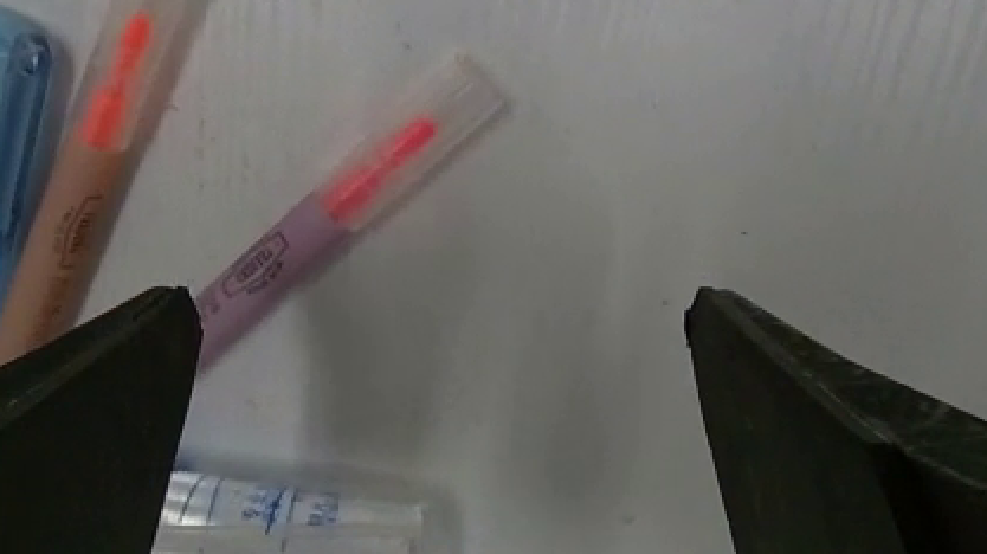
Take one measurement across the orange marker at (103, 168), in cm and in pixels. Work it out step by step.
Real size ≈ 1.4 cm
Edges: (60, 153), (127, 177)
Size in pixels = sqrt((127 - 60)^2 + (177 - 153)^2) = 71 px
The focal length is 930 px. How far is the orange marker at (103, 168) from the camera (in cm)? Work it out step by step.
Depth = focal length * real size / size in pixels = 930 * 1.4 / 71 = 18.3 cm
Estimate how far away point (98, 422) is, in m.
0.112
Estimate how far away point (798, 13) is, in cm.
16.9
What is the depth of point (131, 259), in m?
0.191
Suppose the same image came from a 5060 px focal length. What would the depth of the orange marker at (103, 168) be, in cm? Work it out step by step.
Depth = focal length * real size / size in pixels = 5060 * 1.4 / 71 = 99.8 cm
